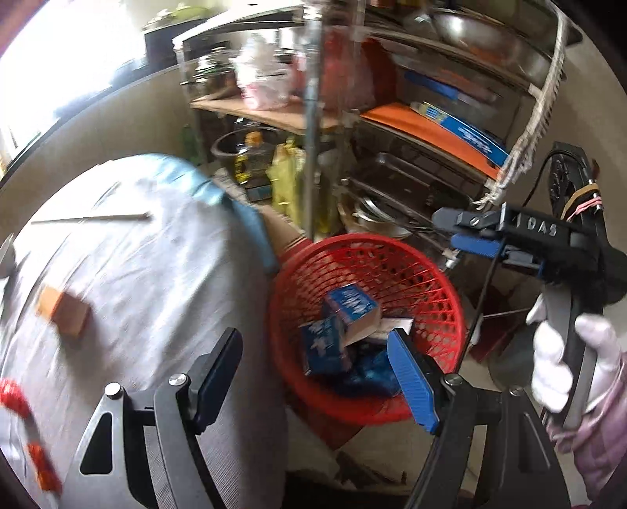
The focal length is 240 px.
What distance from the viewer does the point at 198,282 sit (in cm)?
20.5

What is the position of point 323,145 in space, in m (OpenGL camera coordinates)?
(0.021, 0.261, -0.462)

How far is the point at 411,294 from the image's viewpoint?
339 mm

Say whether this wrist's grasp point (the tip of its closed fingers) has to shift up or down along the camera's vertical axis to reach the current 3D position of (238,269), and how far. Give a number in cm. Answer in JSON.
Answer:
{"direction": "up", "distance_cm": 3.4}

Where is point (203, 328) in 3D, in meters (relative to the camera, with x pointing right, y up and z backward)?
(-0.093, -0.051, -0.185)

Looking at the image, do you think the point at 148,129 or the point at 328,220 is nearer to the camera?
the point at 328,220

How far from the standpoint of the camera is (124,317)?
0.189 metres

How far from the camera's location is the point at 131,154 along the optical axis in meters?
1.009

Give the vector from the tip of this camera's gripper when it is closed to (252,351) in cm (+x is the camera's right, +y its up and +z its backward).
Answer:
(-5.2, -3.7, -6.4)

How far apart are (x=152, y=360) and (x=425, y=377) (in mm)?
210

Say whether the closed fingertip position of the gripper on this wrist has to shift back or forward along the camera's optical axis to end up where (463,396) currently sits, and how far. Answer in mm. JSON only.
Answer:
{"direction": "back", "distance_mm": 73}

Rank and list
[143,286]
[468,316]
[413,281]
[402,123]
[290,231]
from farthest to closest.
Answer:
1. [468,316]
2. [290,231]
3. [402,123]
4. [413,281]
5. [143,286]

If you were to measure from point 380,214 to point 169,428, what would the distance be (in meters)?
0.509

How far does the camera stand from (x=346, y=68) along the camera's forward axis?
1.043ft

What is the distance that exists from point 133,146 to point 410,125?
4.809 feet

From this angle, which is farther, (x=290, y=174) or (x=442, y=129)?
(x=290, y=174)

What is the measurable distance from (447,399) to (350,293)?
294 mm

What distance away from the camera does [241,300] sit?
0.209m

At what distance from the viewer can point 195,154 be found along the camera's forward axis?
131.3 cm

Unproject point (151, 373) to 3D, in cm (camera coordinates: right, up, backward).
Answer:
(-14.1, -9.2, -16.0)

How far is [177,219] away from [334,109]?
37.5cm

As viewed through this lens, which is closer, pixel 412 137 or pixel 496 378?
pixel 412 137

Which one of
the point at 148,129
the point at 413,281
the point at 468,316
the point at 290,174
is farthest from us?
the point at 148,129

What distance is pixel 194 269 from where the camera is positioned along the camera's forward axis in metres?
0.215

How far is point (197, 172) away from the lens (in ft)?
1.084

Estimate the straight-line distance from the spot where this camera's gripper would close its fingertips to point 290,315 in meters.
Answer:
0.175

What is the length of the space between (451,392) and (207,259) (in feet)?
0.726
